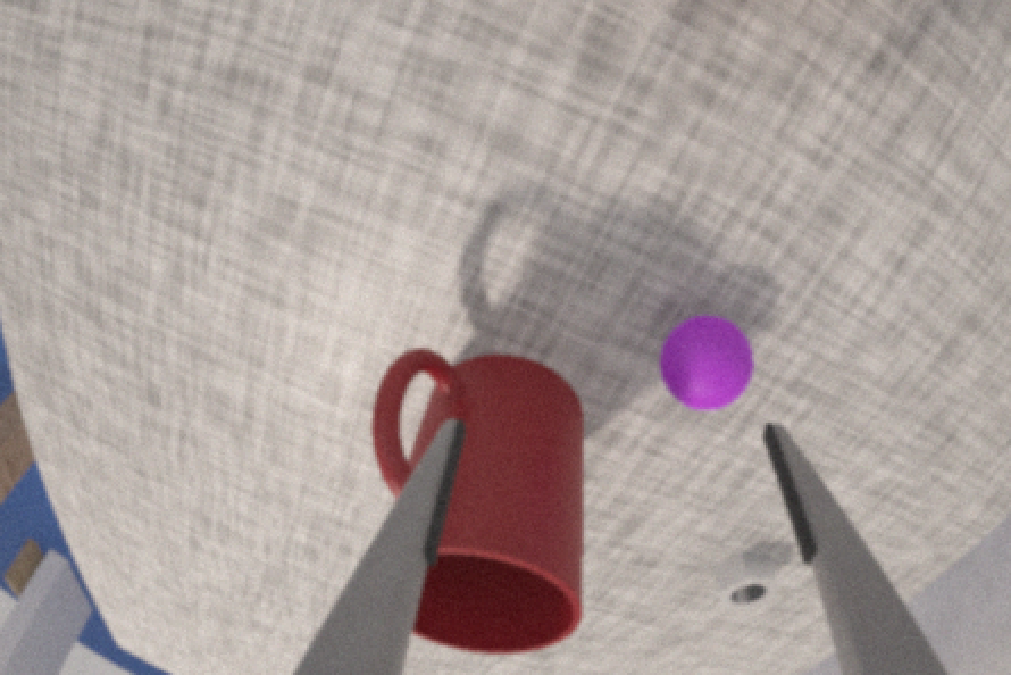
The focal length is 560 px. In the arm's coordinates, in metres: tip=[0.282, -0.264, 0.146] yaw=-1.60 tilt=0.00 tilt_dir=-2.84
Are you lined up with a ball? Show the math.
Ball: pixel (707, 362)
Where the gripper would land: (603, 246)
Error right in the image ≈ 0.040 m
Error up in the image ≈ -0.031 m
Image right, in the arm's axes = (cos(yaw), sin(yaw)) = (cos(-1.60), sin(-1.60)) = (-0.029, -1.000)
Image up, in the arm's axes = (-sin(yaw), cos(yaw)) = (1.000, -0.029)
Move = error right · image right + error up · image up = 0.040 · (-0.029, -1.000) + (-0.031) · (1.000, -0.029) = (-0.032, -0.039) m
New position = tip + move = (0.282, -0.264) + (-0.032, -0.039) = (0.250, -0.303) m
Distance to move = √((-0.032)² + (-0.039)²) = 0.050 m
Lined up (within 0.02 m)? 0.050 ≥ 0.02, so no
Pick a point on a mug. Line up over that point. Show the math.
Mug: pixel (496, 498)
Where the gripper would land: (603, 246)
Error right in the image ≈ -0.035 m
Error up in the image ≈ -0.054 m
Image right, in the arm's axes = (cos(yaw), sin(yaw)) = (cos(-1.60), sin(-1.60)) = (-0.029, -1.000)
Image up, in the arm's axes = (-sin(yaw), cos(yaw)) = (1.000, -0.029)
Move = error right · image right + error up · image up = -0.035 · (-0.029, -1.000) + (-0.054) · (1.000, -0.029) = (-0.053, 0.037) m
New position = tip + move = (0.282, -0.264) + (-0.053, 0.037) = (0.229, -0.227) m
Distance to move = √((-0.053)² + 0.037²) = 0.065 m
Lined up before the move (within 0.02 m)? 0.065 ≥ 0.02, so no
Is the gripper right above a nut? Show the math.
Nut: pixel (744, 573)
Where the gripper would land: (603, 246)
Error right in the image ≈ 0.097 m
Error up in the image ≈ -0.207 m
Image right, in the arm's axes = (cos(yaw), sin(yaw)) = (cos(-1.60), sin(-1.60)) = (-0.029, -1.000)
Image up, in the arm's axes = (-sin(yaw), cos(yaw)) = (1.000, -0.029)
Move = error right · image right + error up · image up = 0.097 · (-0.029, -1.000) + (-0.207) · (1.000, -0.029) = (-0.210, -0.091) m
New position = tip + move = (0.282, -0.264) + (-0.210, -0.091) = (0.072, -0.355) m
Distance to move = √((-0.210)² + (-0.091)²) = 0.229 m
Lined up (within 0.02 m)? 0.229 ≥ 0.02, so no
